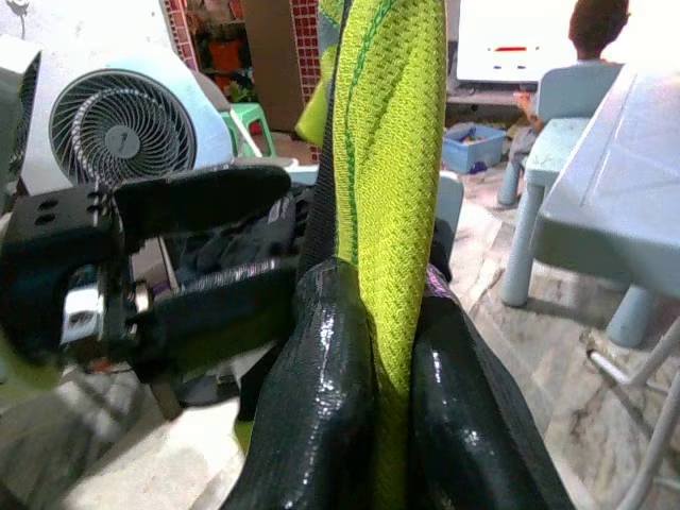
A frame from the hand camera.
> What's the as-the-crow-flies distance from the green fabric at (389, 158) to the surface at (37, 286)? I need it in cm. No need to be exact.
It's about 11cm.
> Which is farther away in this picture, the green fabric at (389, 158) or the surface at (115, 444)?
The surface at (115, 444), it's more distant.
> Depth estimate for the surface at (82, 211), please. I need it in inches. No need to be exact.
Somewhere near 5in.
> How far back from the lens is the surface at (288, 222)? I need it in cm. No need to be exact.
61cm from the camera.
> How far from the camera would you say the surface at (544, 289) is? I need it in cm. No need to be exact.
Around 143cm.
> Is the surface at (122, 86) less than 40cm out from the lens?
No.
